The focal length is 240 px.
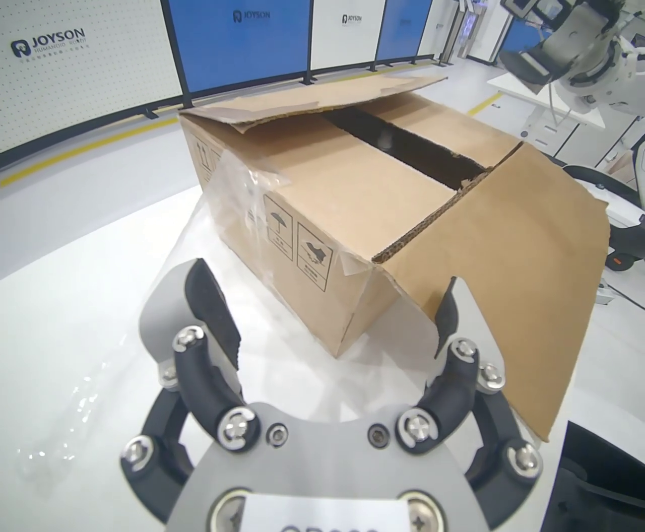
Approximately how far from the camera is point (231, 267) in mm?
311

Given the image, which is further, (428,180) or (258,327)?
(258,327)

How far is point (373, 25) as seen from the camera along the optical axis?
9.711 feet

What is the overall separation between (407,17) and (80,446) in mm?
5133

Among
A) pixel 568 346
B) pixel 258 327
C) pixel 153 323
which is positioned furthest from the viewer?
pixel 258 327

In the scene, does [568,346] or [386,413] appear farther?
[568,346]

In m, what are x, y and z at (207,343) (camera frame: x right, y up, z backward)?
(-0.041, -0.027, -0.081)

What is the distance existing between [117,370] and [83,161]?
192.3 cm

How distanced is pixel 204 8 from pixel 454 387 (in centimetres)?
267.3

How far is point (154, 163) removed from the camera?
58.00 inches

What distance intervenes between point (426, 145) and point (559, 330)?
0.192 meters

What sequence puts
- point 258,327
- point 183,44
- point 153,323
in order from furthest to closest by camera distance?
point 183,44 > point 258,327 > point 153,323

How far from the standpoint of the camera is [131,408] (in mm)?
207

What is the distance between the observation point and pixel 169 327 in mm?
84

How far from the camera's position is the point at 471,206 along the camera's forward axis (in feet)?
0.574

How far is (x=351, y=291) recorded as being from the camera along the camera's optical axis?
15.9 centimetres

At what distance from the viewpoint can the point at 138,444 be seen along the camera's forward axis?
0.214ft

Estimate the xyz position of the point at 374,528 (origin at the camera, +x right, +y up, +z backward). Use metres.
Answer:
(0.010, -0.059, -0.050)

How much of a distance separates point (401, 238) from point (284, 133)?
5.62 inches

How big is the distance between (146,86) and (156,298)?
2.442m

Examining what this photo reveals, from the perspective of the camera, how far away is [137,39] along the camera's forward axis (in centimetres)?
146.1

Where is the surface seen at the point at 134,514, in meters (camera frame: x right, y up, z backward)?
(-0.151, -0.193, -0.165)

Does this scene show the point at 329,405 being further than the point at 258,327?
No
